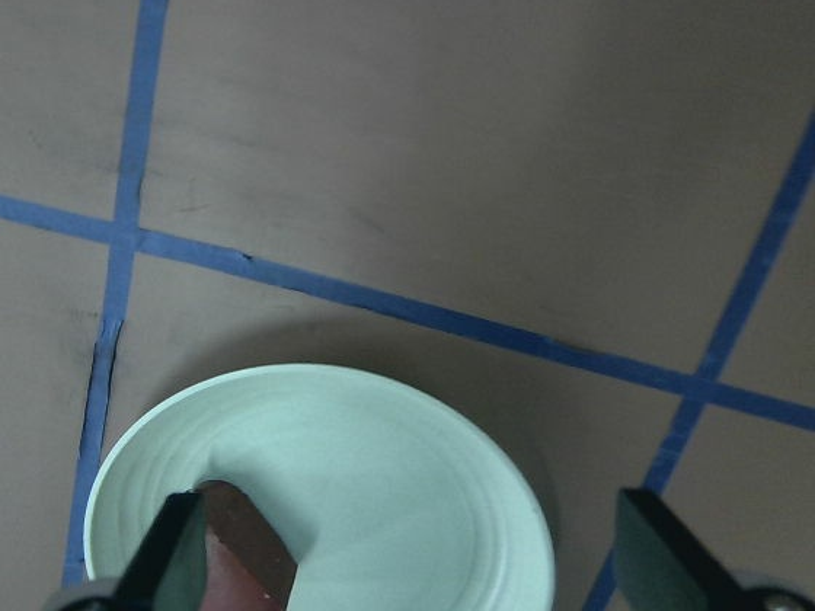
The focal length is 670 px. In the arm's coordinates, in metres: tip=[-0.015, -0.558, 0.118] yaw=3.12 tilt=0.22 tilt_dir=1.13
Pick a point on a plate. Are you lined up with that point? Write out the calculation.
Plate: pixel (399, 508)
Where the gripper would land: (409, 318)
Error right in the image: about -0.004 m
Error up in the image: about -0.090 m
Image right, in the arm's axes = (cos(yaw), sin(yaw)) = (cos(3.12), sin(3.12)) = (-1.000, 0.022)
Image up, in the arm's axes = (-sin(yaw), cos(yaw)) = (-0.022, -1.000)
Move = error right * image right + error up * image up = -0.004 * (-1.000, 0.022) + (-0.090) * (-0.022, -1.000) = (0.006, 0.090) m
Goal = tip + move = (-0.015, -0.558) + (0.006, 0.090) = (-0.009, -0.468) m
Length of the move = sqrt(0.006^2 + 0.090^2) = 0.090 m
Lined up (within 0.02 m)? 0.090 >= 0.02, so no
